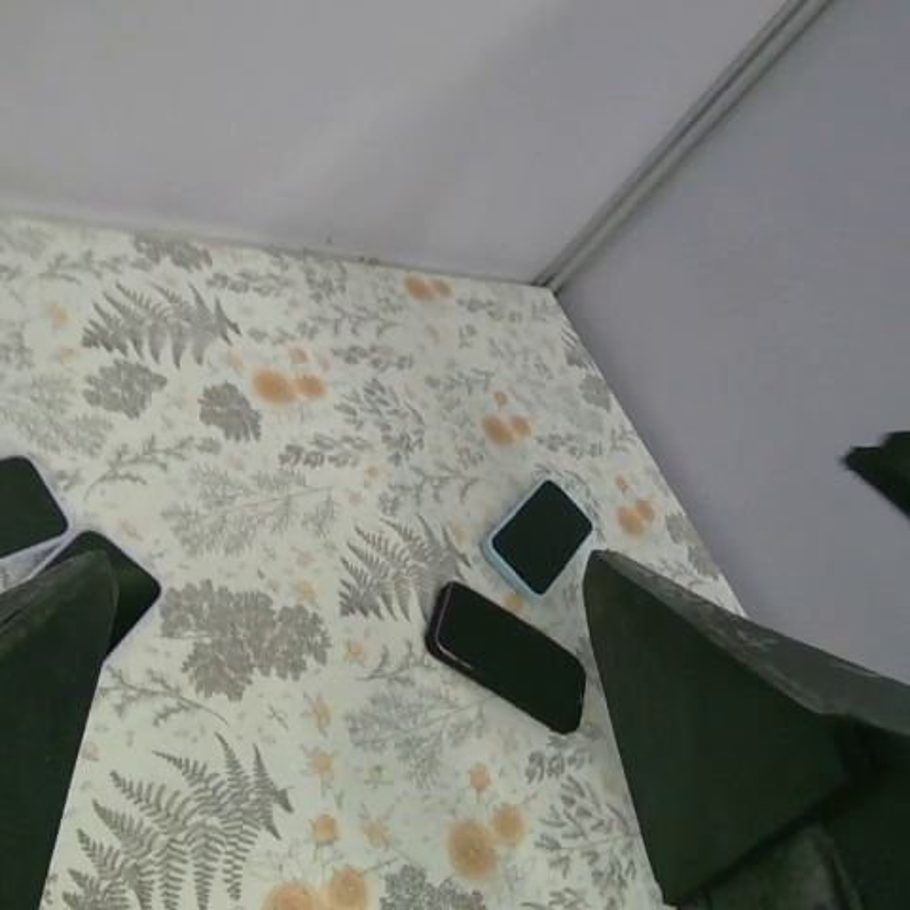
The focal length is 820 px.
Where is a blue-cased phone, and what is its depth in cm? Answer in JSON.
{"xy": [541, 535], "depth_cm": 78.9}
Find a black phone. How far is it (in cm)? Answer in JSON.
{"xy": [507, 655], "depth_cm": 68.1}
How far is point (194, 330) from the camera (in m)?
0.730
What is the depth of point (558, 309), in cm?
108.8
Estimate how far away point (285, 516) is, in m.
0.660
